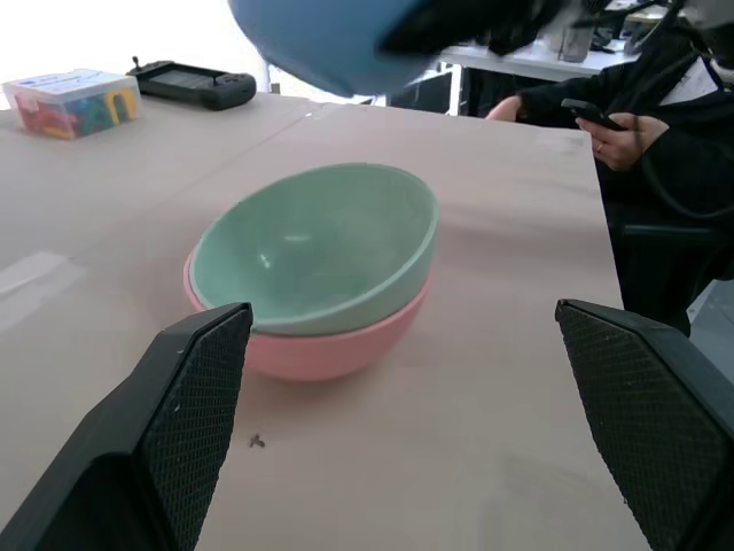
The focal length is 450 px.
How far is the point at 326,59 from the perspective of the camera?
257 mm

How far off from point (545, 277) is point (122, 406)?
0.32 m

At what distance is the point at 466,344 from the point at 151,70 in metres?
0.69

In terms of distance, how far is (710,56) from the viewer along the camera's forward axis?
0.33 m

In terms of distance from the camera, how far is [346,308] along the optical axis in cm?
18.5

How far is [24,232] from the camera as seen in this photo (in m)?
0.37

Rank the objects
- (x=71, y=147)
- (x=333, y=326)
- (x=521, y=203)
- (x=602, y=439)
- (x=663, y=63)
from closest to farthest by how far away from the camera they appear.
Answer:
(x=602, y=439) < (x=333, y=326) < (x=521, y=203) < (x=71, y=147) < (x=663, y=63)

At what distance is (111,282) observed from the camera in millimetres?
315

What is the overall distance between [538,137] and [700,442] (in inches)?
25.09

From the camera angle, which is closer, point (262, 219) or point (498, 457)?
point (498, 457)

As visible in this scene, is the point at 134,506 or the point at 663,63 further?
the point at 663,63

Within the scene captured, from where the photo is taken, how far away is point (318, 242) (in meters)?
0.29

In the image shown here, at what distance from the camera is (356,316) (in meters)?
0.19

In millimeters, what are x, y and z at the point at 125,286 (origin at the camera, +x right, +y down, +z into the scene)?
(-166, 5, 311)

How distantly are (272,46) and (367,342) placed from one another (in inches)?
7.20

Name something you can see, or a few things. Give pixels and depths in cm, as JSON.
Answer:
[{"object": "salmon-pink plastic bowl", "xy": [332, 350], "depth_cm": 19.7}]

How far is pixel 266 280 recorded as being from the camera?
28.3 centimetres

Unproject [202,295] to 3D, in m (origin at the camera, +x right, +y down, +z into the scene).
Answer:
(-0.077, 0.008, 0.213)
